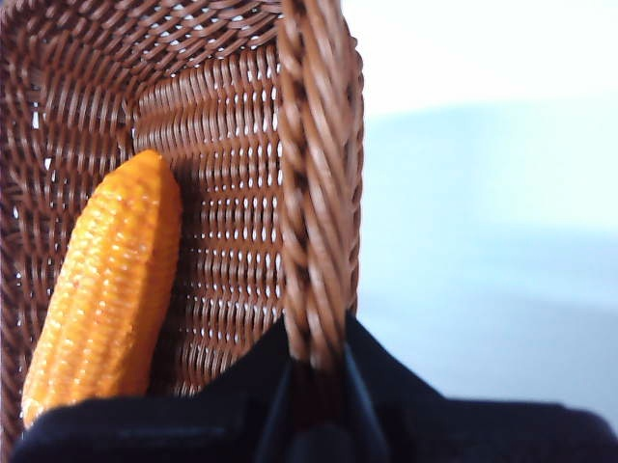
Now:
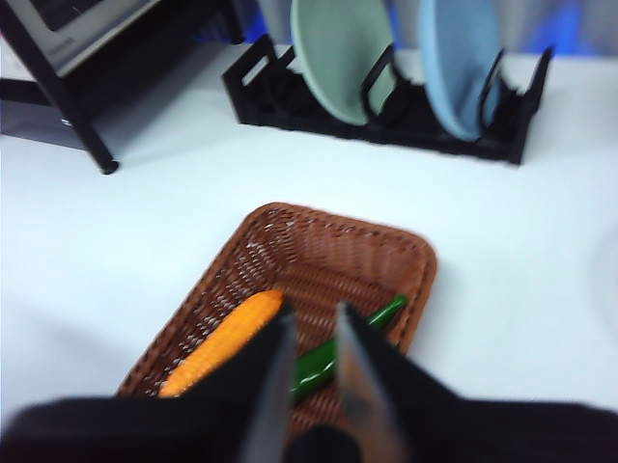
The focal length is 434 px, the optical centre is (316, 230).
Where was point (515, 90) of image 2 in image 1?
out of view
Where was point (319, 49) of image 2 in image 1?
out of view
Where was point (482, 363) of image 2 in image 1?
[565, 254]
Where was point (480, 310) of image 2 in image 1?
[554, 182]
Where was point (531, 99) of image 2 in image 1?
out of view
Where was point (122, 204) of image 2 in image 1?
hidden
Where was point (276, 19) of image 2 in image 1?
out of view
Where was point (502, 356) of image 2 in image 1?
[593, 239]
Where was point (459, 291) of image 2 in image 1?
[520, 164]
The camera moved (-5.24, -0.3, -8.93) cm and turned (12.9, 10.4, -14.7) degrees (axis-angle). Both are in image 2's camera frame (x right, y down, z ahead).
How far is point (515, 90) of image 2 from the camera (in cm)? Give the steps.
In image 1: out of view, so can't triangulate
Depth by eye ~ 55.1 cm
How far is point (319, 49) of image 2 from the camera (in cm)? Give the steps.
In image 1: out of view, so can't triangulate
Depth by eye ~ 52.9 cm
